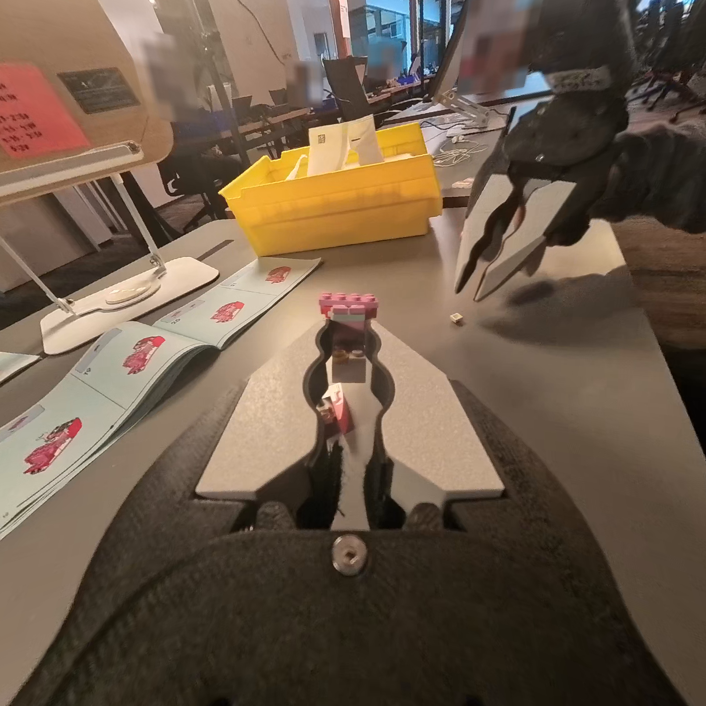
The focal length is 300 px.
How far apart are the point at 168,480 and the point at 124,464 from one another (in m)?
0.200

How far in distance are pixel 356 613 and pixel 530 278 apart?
1.089 ft

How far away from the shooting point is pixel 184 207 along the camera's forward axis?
381.1cm

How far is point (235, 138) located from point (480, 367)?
0.880 meters

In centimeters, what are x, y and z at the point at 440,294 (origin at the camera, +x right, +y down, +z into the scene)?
(9.1, -6.1, 30.8)

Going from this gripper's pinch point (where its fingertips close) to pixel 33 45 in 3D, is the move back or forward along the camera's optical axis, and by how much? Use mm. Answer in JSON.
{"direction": "forward", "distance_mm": 167}

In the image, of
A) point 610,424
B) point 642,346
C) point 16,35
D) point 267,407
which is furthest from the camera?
point 16,35

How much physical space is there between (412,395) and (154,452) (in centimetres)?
21.6

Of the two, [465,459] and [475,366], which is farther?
[475,366]

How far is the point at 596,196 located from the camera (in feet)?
0.684

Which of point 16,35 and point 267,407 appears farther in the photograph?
point 16,35

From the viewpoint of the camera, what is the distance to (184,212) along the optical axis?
3.623 meters

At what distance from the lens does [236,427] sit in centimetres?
7.8

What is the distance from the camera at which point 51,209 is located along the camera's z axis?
302.2cm

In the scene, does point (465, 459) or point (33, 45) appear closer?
point (465, 459)

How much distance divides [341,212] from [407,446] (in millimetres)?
398

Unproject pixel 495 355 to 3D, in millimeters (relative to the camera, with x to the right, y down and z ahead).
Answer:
(111, 2, 231)

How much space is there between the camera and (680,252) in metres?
1.396

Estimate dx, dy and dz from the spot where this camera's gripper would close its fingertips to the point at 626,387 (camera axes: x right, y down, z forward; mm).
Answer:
(177, 37, 39)

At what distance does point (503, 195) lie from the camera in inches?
9.57

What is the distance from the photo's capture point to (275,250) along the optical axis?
18.24 inches

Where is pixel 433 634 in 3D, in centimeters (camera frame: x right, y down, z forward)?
(1.1, 4.0, 4.2)

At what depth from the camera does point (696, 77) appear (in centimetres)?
308.4

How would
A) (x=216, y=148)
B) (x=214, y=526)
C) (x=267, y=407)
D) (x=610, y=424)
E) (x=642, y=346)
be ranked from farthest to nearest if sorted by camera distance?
(x=216, y=148) → (x=642, y=346) → (x=610, y=424) → (x=267, y=407) → (x=214, y=526)

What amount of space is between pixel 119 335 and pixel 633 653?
1.291ft

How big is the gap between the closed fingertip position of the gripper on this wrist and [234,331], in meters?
0.204

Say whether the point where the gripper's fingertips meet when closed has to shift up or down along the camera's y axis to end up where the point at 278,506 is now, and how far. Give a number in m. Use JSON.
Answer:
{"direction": "down", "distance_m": 0.046}
